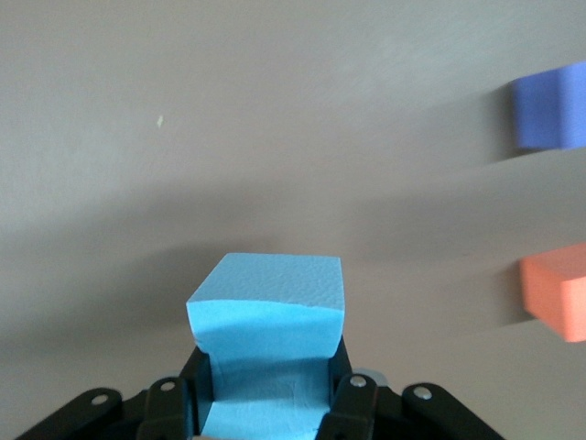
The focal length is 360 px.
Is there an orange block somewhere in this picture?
Yes, there's an orange block at the right edge of the photo.
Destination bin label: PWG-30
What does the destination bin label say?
PWG-30
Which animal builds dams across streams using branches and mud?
The beaver
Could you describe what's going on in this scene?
A black gripper at the bottom of the view has a light blue block between its fingers. Over on the right, a darker blue block and an orange block sit on a plain greyish surface, partly cut off by the edge of the photo. Soft shadows fall across the surface.
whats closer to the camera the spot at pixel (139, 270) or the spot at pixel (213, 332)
the spot at pixel (213, 332)
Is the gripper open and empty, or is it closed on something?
The gripper is closed around a light blue block.
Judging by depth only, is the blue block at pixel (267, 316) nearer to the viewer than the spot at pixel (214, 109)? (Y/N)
Y
